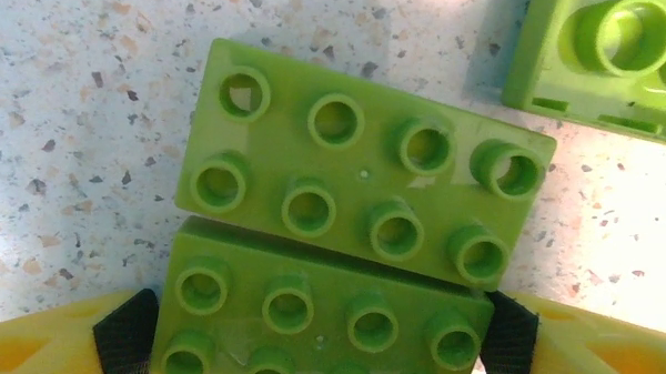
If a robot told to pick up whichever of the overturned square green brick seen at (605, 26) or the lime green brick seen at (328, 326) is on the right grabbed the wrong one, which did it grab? the lime green brick
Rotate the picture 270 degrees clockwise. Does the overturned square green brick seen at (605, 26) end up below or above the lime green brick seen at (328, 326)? above
